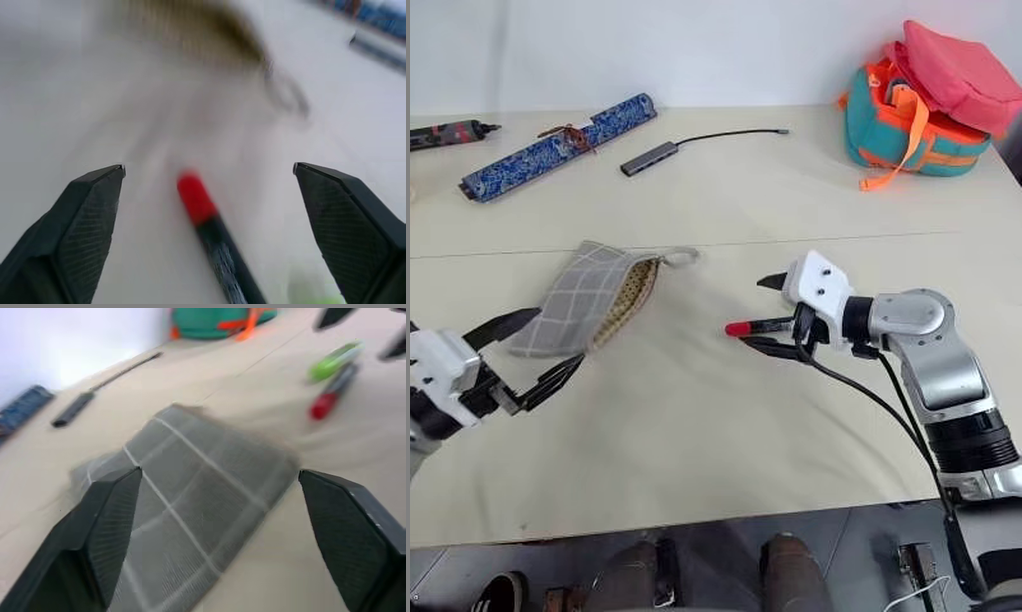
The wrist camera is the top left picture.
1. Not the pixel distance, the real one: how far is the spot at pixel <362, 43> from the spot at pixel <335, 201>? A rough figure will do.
About 426 millimeters apart.
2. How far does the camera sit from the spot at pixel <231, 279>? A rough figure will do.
Estimated at 137 millimeters.
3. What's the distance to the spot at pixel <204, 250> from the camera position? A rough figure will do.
I'd estimate 146 millimeters.
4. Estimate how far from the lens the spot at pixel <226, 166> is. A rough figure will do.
Estimated at 183 millimeters.
